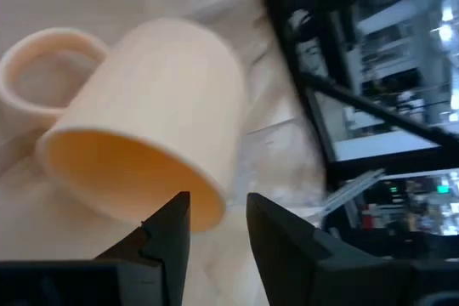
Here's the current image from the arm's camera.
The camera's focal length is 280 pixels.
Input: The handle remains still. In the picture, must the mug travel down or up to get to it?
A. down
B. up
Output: B
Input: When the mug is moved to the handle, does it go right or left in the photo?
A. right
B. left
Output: B
